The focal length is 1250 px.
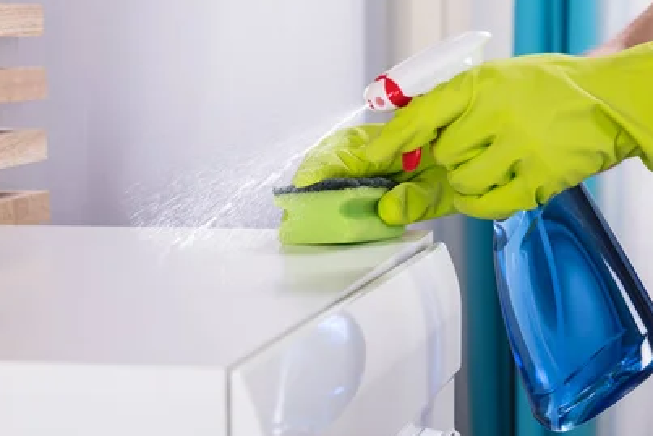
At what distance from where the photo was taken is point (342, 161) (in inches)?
40.1

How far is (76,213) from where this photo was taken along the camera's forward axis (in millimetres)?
1468

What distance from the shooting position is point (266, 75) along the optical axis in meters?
1.90

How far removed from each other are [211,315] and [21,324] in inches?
4.2

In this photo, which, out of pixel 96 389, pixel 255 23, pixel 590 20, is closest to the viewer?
pixel 96 389

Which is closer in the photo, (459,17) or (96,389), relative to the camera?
(96,389)

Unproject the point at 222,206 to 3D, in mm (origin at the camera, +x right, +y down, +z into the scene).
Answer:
(-142, -15, 1709)

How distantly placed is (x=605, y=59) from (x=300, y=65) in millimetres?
1085

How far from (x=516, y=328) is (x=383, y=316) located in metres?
0.28

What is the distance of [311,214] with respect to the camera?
962 millimetres

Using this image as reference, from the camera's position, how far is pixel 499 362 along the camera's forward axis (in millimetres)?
2303

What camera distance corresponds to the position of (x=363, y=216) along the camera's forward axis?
966 millimetres

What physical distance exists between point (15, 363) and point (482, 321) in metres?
1.77

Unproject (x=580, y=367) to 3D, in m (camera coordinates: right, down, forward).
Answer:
(0.21, 0.12, 1.02)

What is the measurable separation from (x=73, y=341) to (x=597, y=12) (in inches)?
67.9

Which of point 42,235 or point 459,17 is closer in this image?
point 42,235

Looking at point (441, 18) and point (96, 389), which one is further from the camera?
point (441, 18)

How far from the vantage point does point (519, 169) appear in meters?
0.95

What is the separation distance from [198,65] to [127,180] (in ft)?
0.74

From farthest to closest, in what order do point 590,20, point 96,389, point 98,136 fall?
point 590,20 → point 98,136 → point 96,389

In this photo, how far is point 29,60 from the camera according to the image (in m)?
1.42

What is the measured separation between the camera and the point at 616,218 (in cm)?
220

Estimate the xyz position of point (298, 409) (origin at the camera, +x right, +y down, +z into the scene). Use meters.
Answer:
(-0.01, 0.10, 0.63)
